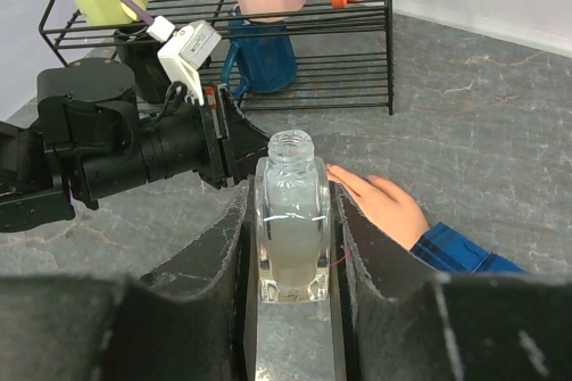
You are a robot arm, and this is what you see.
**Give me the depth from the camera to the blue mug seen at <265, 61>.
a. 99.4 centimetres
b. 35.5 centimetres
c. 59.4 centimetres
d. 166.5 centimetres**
c.

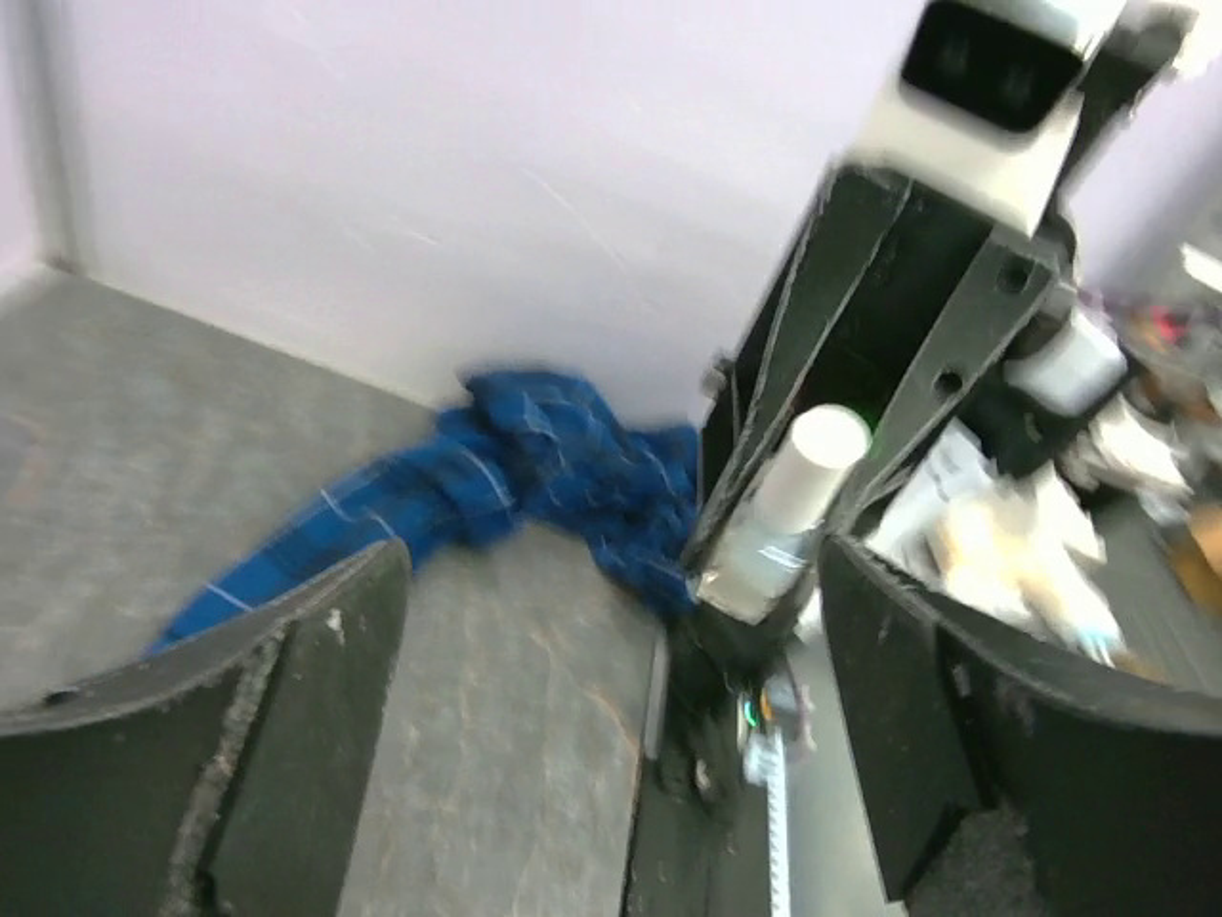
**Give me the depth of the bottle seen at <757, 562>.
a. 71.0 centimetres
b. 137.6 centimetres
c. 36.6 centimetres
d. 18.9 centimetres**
d.

